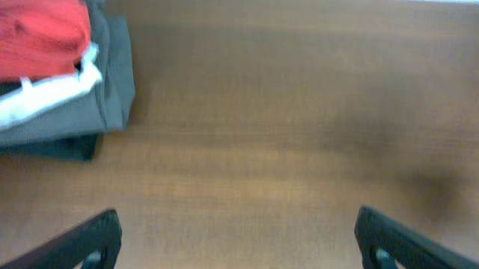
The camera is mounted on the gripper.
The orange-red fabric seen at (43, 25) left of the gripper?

yes

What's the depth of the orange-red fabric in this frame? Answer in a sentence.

Looking through the camera, the orange-red fabric is about 26.2 centimetres away.

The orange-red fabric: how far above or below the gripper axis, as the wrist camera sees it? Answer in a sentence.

Aligning the fingers with the orange-red fabric, as seen in the wrist camera, takes a vertical move of 6.5 centimetres up.

